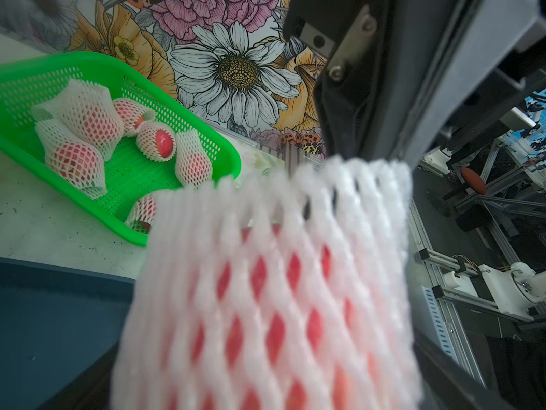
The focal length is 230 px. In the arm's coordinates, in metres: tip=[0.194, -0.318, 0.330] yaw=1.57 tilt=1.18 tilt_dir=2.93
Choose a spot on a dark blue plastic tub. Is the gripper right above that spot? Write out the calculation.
Dark blue plastic tub: at (41, 316)
Spot straight below the gripper: (174, 371)
Gap right in the picture ≈ -0.175 m
Gap up in the picture ≈ 0.050 m
Picture right, in the arm's axes = (cos(yaw), sin(yaw)) = (cos(1.57), sin(1.57)) = (0.001, 1.000)
Picture up, in the arm's axes = (-sin(yaw), cos(yaw)) = (-1.000, 0.001)
Move = gap right * picture right + gap up * picture up = -0.175 * (0.001, 1.000) + 0.050 * (-1.000, 0.001) = (-0.050, -0.175) m
Target = tip + move = (0.194, -0.318) + (-0.050, -0.175) = (0.144, -0.493) m
Length of the move = sqrt((-0.050)^2 + (-0.175)^2) = 0.182 m
Lined up (within 0.02 m)? 0.182 >= 0.02, so no
